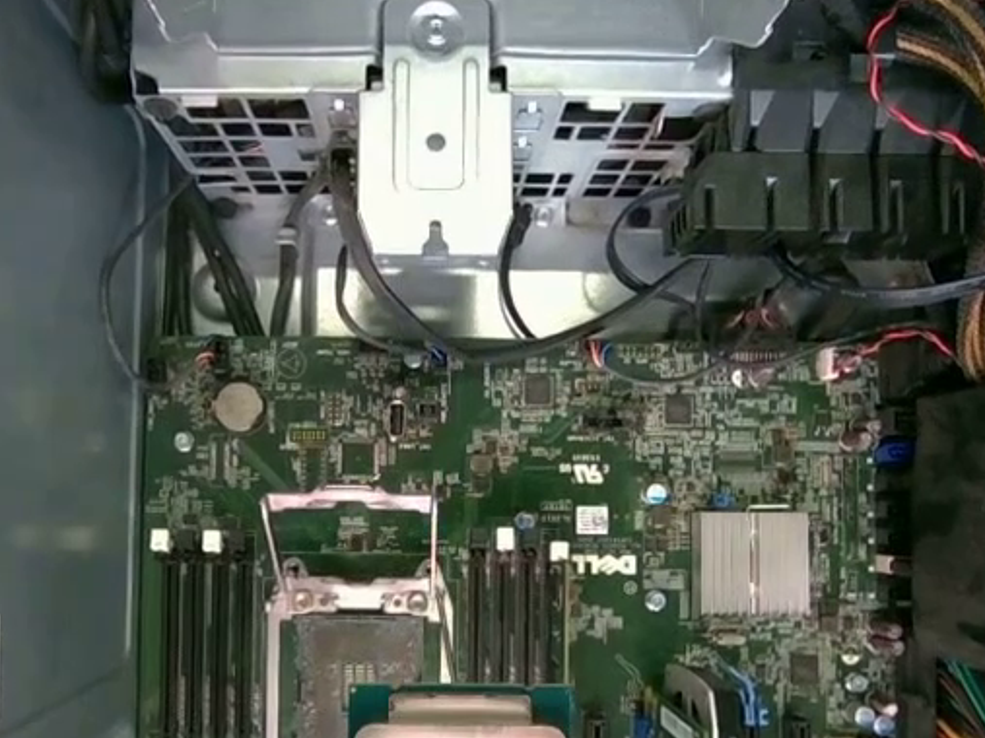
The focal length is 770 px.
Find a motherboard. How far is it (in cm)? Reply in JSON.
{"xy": [649, 546], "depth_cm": 31.6}
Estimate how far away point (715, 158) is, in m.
0.25
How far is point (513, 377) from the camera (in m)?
0.32
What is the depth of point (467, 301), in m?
0.34
